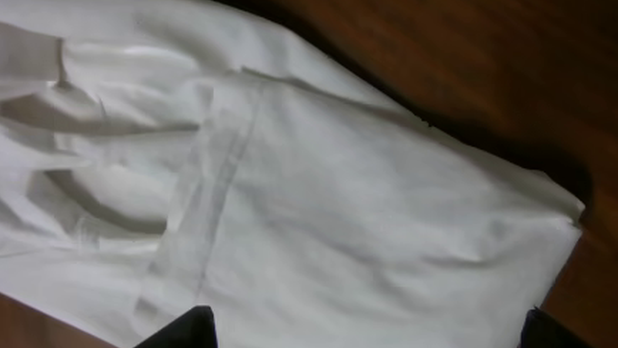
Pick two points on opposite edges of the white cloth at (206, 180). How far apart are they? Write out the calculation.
True size ≈ 20.7 cm
Opposite edges: (129, 347), (279, 27)
Apparent size = sqrt((279 - 129)^2 + (347 - 27)^2) = 353 px
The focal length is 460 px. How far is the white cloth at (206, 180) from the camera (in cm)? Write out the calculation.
Depth = focal length * true size / apparent size = 460 * 20.7 / 353 = 27.0 cm
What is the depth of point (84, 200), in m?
0.27
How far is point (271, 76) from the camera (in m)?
0.24
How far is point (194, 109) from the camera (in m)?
0.25
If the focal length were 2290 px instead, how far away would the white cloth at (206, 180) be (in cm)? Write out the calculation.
Depth = focal length * true size / apparent size = 2290 * 20.7 / 353 = 134.3 cm
